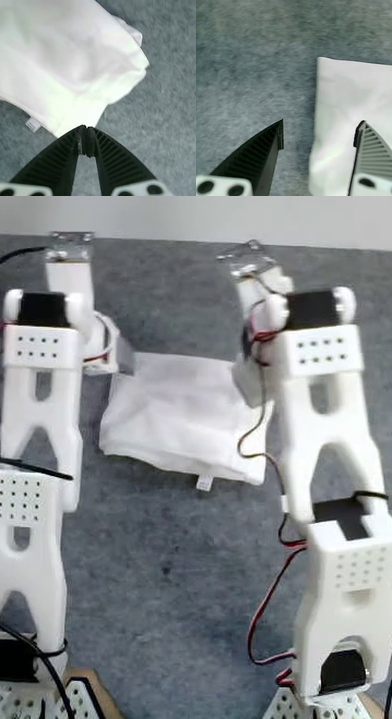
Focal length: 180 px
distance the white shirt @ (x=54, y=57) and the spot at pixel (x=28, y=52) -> Around 2.7 centimeters.
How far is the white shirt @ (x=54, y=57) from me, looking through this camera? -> Around 19.4 centimeters.
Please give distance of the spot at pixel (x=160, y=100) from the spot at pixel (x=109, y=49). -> Around 8.3 centimeters.
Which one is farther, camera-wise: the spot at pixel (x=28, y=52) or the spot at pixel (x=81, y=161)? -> The spot at pixel (x=81, y=161).
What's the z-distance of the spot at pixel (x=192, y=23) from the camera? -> Around 19.6 centimeters.
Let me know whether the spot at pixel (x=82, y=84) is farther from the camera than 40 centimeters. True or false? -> False.
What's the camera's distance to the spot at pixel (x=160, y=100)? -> Around 21.5 centimeters.
